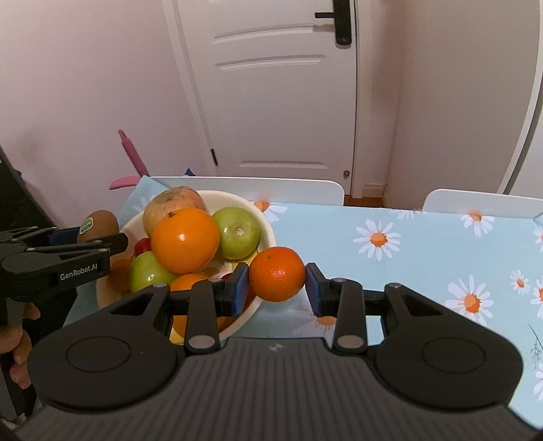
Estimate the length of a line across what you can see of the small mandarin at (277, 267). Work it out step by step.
Actual size ≈ 3.1 cm
Endpoints: (277, 246), (277, 302)
Size in pixels = 302 - 246 = 56 px
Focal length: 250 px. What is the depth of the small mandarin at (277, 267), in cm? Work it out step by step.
Distance = focal length * actual size / size in pixels = 250 * 3.1 / 56 = 13.8 cm
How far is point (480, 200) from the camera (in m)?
0.246
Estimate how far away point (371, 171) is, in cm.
126.4
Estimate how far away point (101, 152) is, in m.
0.696
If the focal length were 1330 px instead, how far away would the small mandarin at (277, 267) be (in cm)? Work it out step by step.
Distance = focal length * actual size / size in pixels = 1330 * 3.1 / 56 = 73.6 cm
